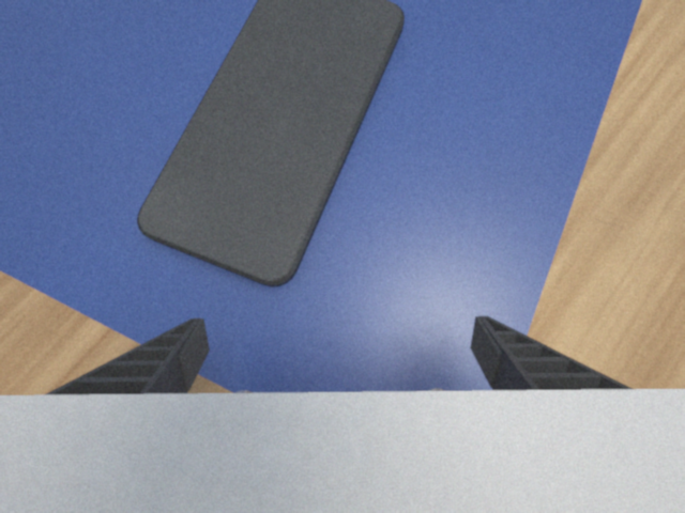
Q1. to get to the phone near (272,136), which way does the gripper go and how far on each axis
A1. 1.2 in to the left, 2.0 in up and 3.2 in forward, relative to the hand.

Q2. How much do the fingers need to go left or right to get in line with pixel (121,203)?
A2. Maybe 4.0 in to the left.

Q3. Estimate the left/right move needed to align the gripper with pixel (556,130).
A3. Maybe 4.1 in to the right.

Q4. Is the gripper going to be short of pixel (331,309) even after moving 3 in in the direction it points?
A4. No.

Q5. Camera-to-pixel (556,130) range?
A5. Roughly 6.9 in.

